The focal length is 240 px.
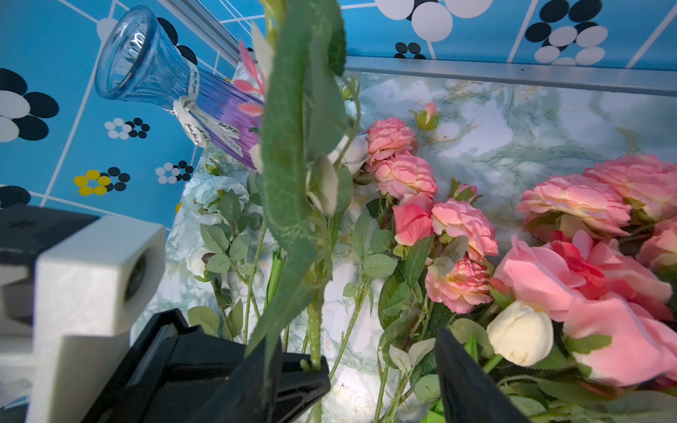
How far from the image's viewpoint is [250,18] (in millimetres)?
451

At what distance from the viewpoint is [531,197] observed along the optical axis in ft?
0.792

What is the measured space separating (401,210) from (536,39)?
0.852ft

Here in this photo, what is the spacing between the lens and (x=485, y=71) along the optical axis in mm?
323

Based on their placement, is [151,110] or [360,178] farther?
[151,110]

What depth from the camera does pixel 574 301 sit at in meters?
0.166

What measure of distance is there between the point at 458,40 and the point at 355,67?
164mm

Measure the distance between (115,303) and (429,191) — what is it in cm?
25.4

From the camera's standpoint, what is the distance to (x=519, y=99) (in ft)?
0.959

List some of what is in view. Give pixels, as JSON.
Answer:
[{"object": "held stem", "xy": [314, 330]}]

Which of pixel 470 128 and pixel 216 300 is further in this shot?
pixel 216 300

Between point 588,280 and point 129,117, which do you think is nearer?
point 588,280

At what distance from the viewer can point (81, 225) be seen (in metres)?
0.085

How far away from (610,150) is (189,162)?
2.461ft

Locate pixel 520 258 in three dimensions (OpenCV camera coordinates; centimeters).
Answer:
(13.9, 4.0, 19.6)

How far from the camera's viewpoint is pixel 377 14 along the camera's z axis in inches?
13.52

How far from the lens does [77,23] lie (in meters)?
0.386

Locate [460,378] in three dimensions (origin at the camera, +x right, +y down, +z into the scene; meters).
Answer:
(0.033, 0.048, 0.071)
